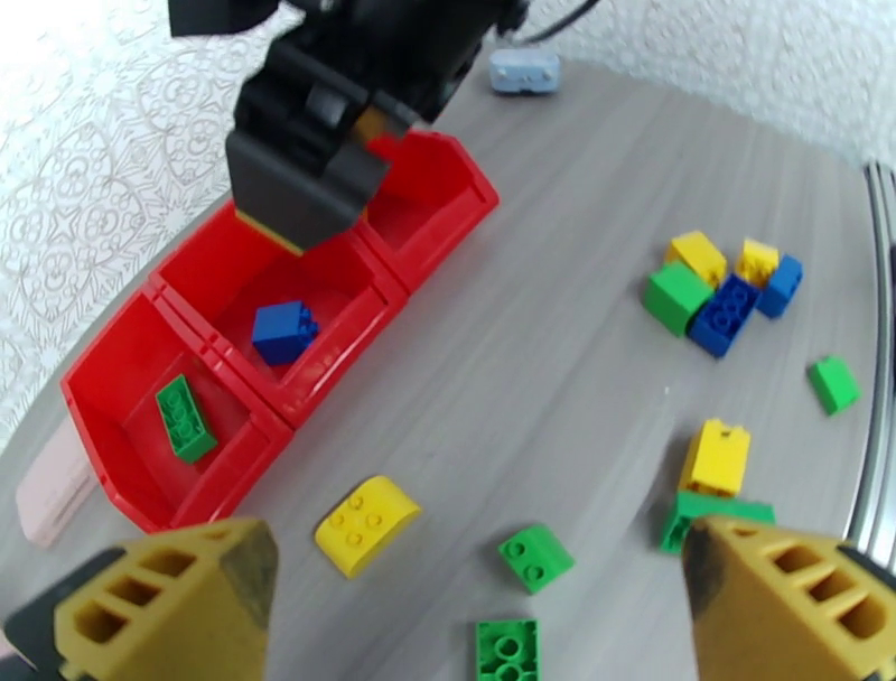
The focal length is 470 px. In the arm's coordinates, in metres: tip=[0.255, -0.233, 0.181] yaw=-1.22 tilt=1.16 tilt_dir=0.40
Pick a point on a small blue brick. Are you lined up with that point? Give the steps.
Small blue brick: pixel (717, 325)
Spot straight below the gripper: (505, 608)
Error right in the image ≈ 0.157 m
Error up in the image ≈ 0.165 m
Image right, in the arm's axes = (cos(yaw), sin(yaw)) = (cos(-1.22), sin(-1.22)) = (0.344, -0.939)
Image up, in the arm's axes = (-sin(yaw), cos(yaw)) = (0.939, 0.344)
Move = error right × image right + error up × image up = 0.157 × (0.344, -0.939) + 0.165 × (0.939, 0.344) = (0.209, -0.091) m
New position = tip + move = (0.255, -0.233) + (0.209, -0.091) = (0.464, -0.324) m
Length of the move = √(0.209² + (-0.091)²) = 0.228 m
Lined up (within 0.02 m)? 0.228 ≥ 0.02, so no
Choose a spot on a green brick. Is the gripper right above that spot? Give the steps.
Green brick: pixel (677, 294)
Spot straight below the gripper: (505, 608)
Error right in the image ≈ 0.129 m
Error up in the image ≈ 0.188 m
Image right, in the arm's axes = (cos(yaw), sin(yaw)) = (cos(-1.22), sin(-1.22)) = (0.344, -0.939)
Image up, in the arm's axes = (-sin(yaw), cos(yaw)) = (0.939, 0.344)
Move = error right × image right + error up × image up = 0.129 × (0.344, -0.939) + 0.188 × (0.939, 0.344) = (0.221, -0.056) m
New position = tip + move = (0.255, -0.233) + (0.221, -0.056) = (0.476, -0.289) m
Length of the move = √(0.221² + (-0.056)²) = 0.228 m
Lined up (within 0.02 m)? 0.228 ≥ 0.02, so no
